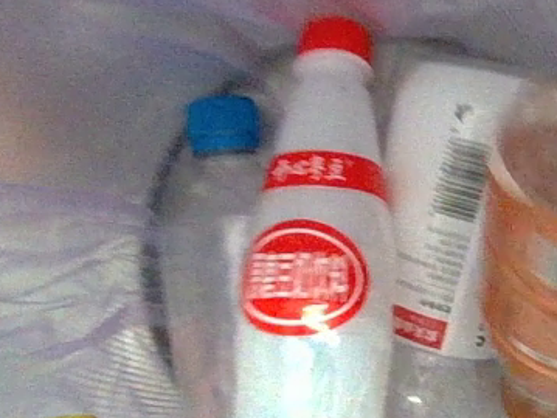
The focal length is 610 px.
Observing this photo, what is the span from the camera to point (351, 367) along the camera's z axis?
16.8cm

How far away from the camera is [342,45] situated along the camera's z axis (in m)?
0.234

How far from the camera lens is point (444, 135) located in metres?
0.206

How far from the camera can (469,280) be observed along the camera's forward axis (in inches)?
8.11

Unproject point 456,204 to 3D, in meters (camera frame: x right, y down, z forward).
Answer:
(0.061, -0.002, 0.203)

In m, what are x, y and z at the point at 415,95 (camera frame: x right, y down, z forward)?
(0.049, -0.041, 0.215)

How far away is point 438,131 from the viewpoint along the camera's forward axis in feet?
0.679

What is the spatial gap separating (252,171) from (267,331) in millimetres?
101

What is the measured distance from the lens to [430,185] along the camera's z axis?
0.208 metres

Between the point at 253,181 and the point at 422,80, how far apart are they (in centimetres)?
8.4

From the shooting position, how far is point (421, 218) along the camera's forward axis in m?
0.211

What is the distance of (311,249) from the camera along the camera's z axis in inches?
7.06

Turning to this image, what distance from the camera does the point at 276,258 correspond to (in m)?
0.182

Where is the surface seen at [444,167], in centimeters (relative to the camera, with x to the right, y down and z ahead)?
(5.7, -1.4, 20.5)
